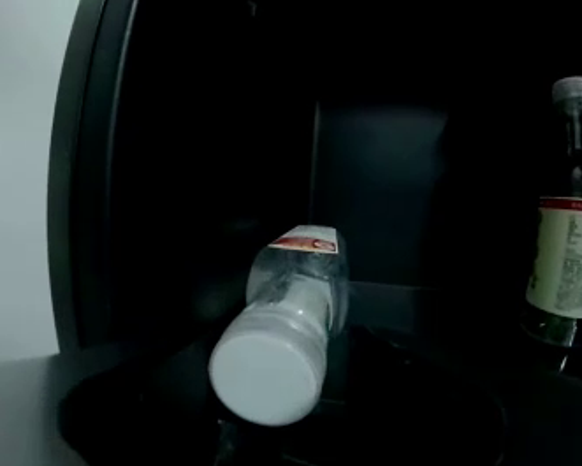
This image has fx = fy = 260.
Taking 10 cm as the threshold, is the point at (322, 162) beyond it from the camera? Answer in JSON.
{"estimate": true}
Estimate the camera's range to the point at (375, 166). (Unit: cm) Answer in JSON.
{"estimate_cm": 32.5}
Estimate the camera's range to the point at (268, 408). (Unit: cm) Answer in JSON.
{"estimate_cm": 7.9}
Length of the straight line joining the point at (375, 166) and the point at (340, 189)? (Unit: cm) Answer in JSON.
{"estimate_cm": 5.4}
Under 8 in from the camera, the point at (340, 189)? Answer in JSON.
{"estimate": false}
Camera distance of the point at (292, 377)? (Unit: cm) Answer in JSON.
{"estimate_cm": 7.9}
